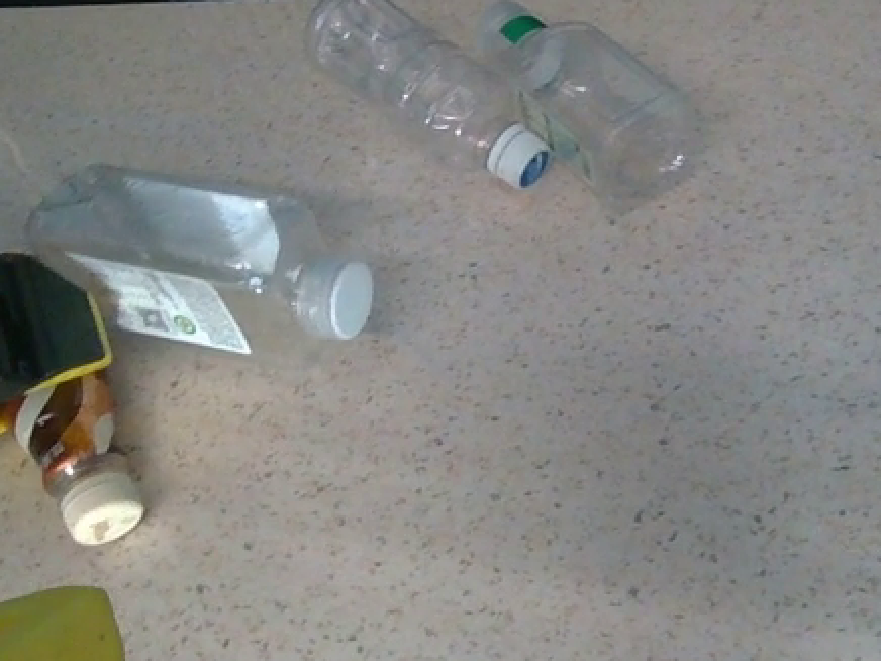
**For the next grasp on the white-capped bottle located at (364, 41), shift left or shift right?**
Left.

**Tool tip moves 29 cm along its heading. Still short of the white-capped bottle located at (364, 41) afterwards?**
Yes.

